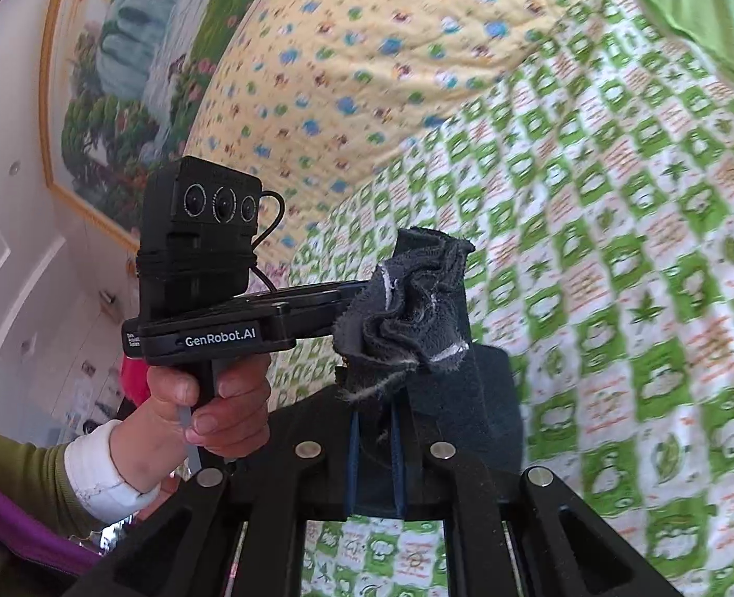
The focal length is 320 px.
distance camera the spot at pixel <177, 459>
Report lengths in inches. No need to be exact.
I'd estimate 8 inches.
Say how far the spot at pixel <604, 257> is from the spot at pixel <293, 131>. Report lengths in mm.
Around 531 millimeters.
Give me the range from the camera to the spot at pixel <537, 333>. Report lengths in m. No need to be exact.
The camera is 0.23 meters from the spot at pixel <537, 333>.
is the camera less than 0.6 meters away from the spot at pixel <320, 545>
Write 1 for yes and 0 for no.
1
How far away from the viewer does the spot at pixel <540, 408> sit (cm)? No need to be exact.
20 centimeters or so.
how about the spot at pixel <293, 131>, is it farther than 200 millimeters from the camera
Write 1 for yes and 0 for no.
1
